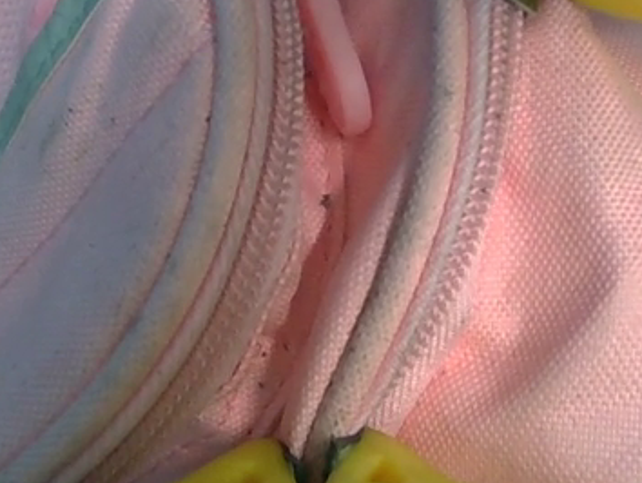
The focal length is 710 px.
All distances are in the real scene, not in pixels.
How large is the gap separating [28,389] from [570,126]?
0.077m

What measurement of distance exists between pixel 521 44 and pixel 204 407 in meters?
0.061

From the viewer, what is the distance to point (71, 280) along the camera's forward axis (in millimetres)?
91

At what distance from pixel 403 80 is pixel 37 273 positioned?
0.056 meters

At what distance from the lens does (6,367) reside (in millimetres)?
94

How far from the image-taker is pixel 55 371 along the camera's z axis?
8.9 centimetres

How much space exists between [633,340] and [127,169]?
0.066 meters

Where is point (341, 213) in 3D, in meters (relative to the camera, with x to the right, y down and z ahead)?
(0.003, -0.004, 0.095)

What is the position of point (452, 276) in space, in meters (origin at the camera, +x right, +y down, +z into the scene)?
(0.016, 0.004, 0.085)

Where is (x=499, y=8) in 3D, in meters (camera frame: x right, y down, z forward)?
(0.022, -0.029, 0.089)

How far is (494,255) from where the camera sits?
9.0cm

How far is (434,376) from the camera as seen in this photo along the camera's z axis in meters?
0.090

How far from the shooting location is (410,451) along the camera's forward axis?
85 mm

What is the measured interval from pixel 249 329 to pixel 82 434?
0.024 metres

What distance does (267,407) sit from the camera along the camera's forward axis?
0.301ft

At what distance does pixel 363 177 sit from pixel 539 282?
0.026 meters

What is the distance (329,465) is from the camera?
8.4 centimetres

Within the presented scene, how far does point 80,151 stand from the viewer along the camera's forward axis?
93 mm
